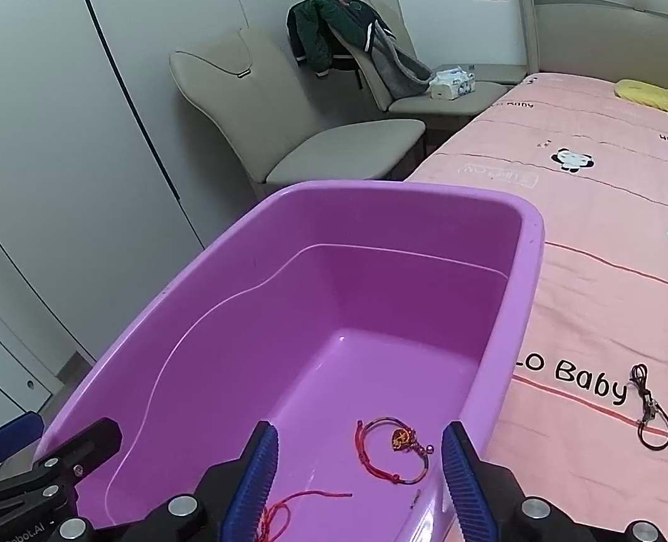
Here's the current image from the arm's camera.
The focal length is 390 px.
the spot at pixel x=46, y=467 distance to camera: 104 mm
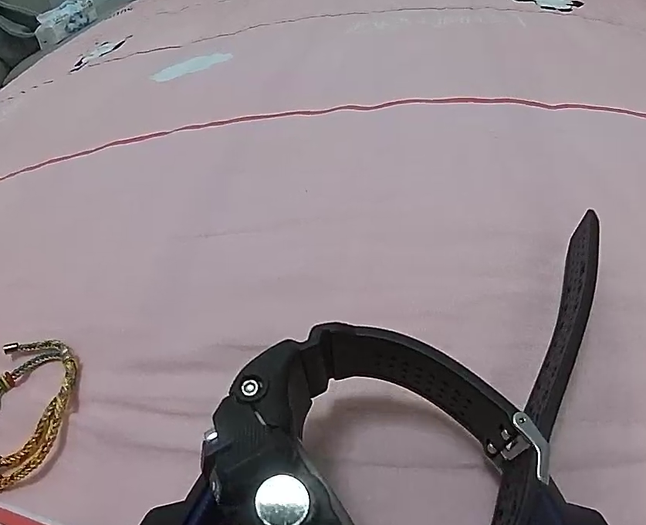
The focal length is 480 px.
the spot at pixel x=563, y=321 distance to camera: 123 mm
